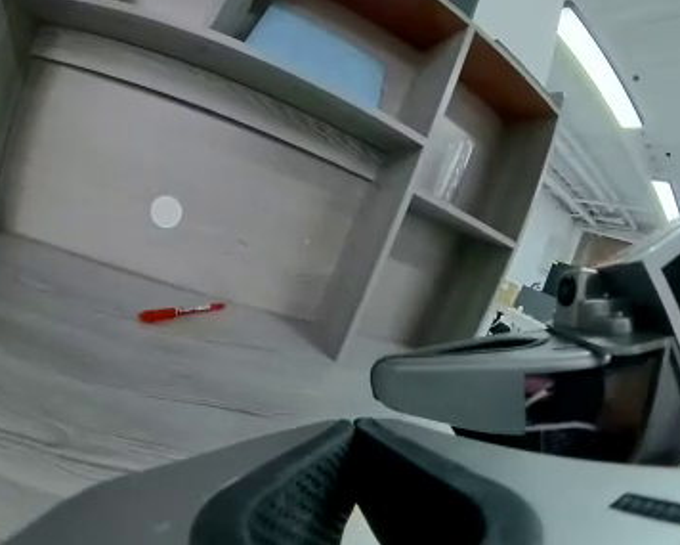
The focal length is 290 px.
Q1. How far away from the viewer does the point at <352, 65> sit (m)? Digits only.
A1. 0.380

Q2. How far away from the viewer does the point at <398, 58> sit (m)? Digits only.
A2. 0.426

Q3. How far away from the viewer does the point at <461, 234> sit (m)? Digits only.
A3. 0.554

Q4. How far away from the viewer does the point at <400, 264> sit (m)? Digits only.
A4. 0.546

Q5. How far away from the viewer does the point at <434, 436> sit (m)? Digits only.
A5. 0.087

